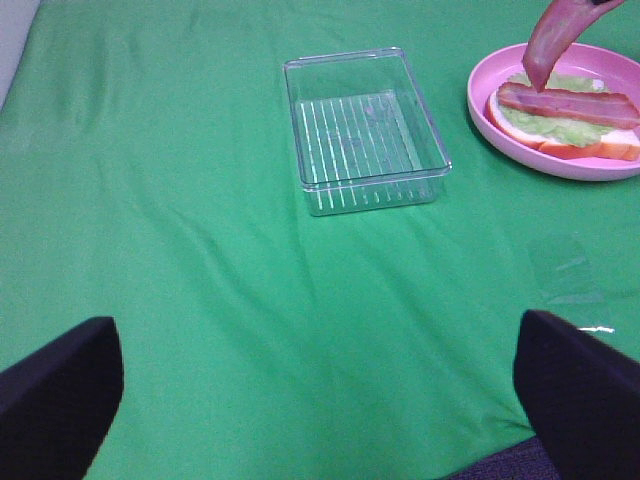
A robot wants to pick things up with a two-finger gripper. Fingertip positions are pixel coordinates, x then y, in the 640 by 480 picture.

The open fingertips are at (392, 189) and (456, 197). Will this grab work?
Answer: No

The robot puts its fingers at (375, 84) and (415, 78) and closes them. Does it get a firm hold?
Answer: No

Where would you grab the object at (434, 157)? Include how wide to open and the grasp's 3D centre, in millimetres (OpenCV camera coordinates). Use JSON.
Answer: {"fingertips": [[395, 124], [437, 117]], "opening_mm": 45, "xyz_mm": [101, -99, 505]}

